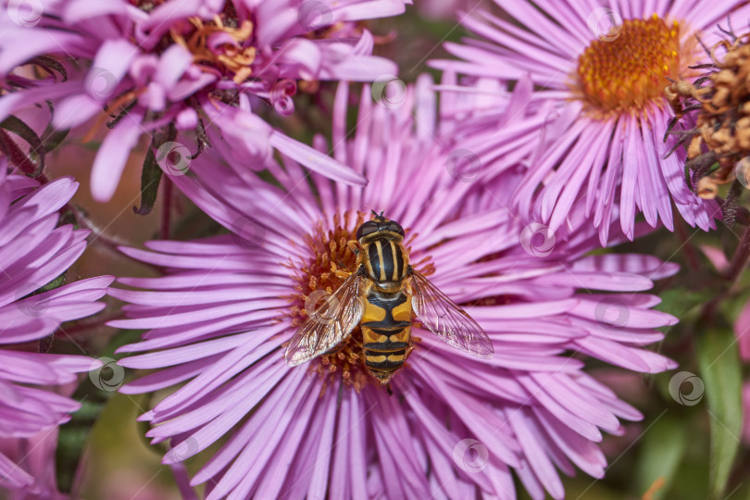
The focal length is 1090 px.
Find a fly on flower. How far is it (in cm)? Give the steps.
Location: (383, 307)
Edge pixels: (311, 313), (480, 326)
Size in the image = √((480 - 311)² + (326 - 313)²) = 169 px
True size ≈ 1.3 cm
Depth = focal length · true size / size in the image = 1090 · 1.3 / 169 = 8.4 cm
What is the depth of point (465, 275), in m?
0.088
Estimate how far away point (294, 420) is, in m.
0.084
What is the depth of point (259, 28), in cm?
7.3
